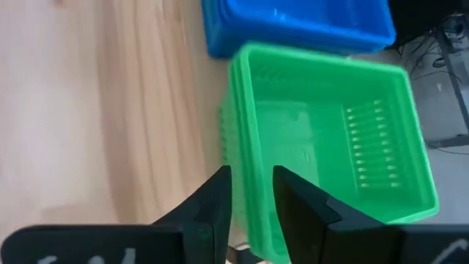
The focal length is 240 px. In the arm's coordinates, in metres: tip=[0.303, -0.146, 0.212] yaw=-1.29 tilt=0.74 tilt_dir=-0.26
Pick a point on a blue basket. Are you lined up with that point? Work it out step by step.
Blue basket: pixel (333, 36)
Where the gripper would land if it went straight down: (245, 176)
Gap right in the picture ≈ 0.068 m
Gap up in the picture ≈ 0.100 m
Picture right, in the arm's axes = (cos(yaw), sin(yaw)) = (cos(-1.29), sin(-1.29)) = (0.277, -0.961)
Picture up, in the arm's axes = (-sin(yaw), cos(yaw)) = (0.961, 0.277)
Move = gap right × picture right + gap up × picture up = 0.068 × (0.277, -0.961) + 0.100 × (0.961, 0.277) = (0.115, -0.038) m
Goal = tip + move = (0.303, -0.146) + (0.115, -0.038) = (0.418, -0.184) m
Distance to move = √(0.115² + (-0.038)²) = 0.121 m
Lined up (within 0.02 m)? 0.121 ≥ 0.02, so no
